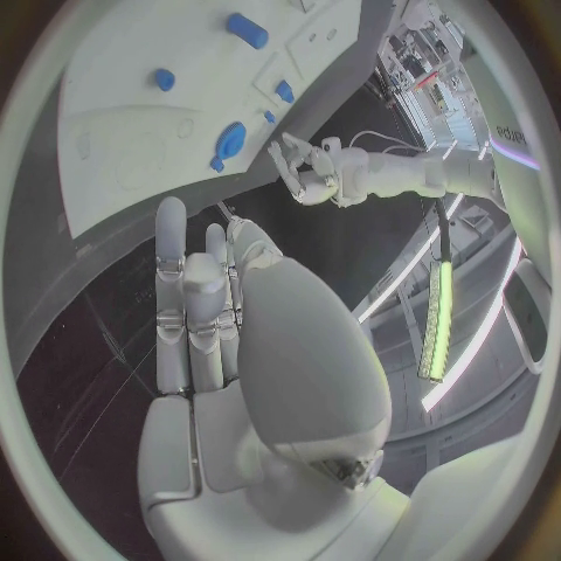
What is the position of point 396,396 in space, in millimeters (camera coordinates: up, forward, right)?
(-1475, 1759, 1915)

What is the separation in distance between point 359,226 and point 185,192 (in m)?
1.018

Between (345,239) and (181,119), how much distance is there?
1.046 m

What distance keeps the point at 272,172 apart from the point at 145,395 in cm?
94.8

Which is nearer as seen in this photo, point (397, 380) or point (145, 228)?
point (145, 228)

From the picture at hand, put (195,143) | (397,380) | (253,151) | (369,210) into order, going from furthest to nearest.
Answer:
(397,380)
(369,210)
(253,151)
(195,143)

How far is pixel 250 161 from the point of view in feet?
1.209

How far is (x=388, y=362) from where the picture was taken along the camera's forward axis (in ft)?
6.740

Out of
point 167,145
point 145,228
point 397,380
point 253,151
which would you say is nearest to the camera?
point 167,145

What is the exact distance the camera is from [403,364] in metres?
1.854

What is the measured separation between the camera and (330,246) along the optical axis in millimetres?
1024

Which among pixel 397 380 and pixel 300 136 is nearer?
pixel 300 136

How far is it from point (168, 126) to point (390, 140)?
820 mm

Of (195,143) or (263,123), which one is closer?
(195,143)

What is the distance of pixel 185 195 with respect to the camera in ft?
0.817

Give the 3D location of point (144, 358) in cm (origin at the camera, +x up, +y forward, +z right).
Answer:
(-27.6, 51.2, -56.9)

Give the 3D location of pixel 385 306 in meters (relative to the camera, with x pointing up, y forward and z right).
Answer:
(-0.394, 2.406, 1.990)

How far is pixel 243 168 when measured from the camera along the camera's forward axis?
372 millimetres

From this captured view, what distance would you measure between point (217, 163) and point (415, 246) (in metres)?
3.619

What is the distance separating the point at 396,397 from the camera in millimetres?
1751

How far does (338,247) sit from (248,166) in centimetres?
82.0

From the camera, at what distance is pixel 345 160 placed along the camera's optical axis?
27.4 centimetres

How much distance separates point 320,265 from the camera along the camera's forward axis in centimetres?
109.8
